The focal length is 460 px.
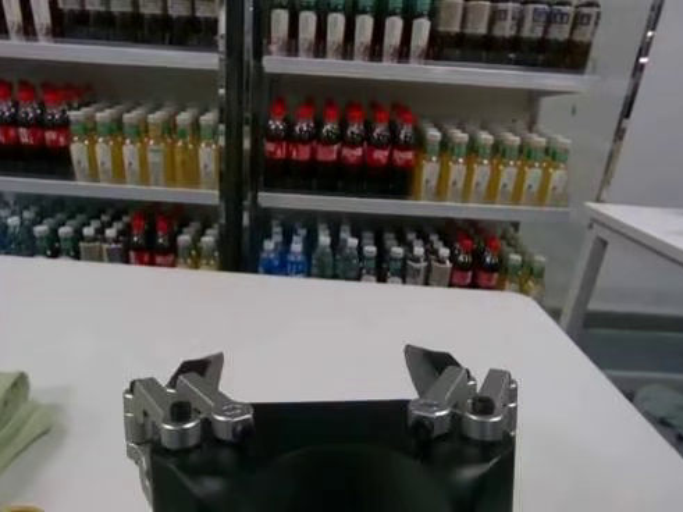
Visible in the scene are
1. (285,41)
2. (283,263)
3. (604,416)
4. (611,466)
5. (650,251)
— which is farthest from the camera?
(283,263)

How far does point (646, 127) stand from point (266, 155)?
151.5 cm

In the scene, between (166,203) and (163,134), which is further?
(166,203)

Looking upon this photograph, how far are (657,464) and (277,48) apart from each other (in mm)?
1167

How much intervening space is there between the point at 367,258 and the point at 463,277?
0.29 m

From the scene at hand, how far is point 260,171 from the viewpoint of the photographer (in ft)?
4.24

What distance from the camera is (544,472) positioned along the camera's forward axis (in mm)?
346

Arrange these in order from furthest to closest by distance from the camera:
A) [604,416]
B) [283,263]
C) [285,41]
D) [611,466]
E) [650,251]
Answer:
[283,263]
[285,41]
[650,251]
[604,416]
[611,466]

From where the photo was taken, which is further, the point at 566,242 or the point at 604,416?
the point at 566,242

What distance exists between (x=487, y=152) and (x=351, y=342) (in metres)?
0.97

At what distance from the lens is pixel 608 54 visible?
122.2 centimetres

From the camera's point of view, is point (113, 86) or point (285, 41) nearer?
point (285, 41)

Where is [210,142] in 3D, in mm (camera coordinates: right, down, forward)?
(-366, -315, 1260)

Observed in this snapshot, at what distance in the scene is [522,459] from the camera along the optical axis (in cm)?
35.6

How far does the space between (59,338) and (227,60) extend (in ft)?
2.82

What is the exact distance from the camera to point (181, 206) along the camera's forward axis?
1480 millimetres

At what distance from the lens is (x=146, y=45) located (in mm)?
1192

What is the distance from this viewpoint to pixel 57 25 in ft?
3.81

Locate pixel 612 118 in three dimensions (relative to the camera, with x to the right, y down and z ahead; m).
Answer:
(0.676, -0.343, 1.209)

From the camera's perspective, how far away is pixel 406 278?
1385mm

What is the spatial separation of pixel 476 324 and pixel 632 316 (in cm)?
206.9

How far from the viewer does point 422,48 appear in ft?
4.03

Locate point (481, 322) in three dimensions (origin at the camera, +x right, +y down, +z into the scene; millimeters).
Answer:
(163, 77, 551)
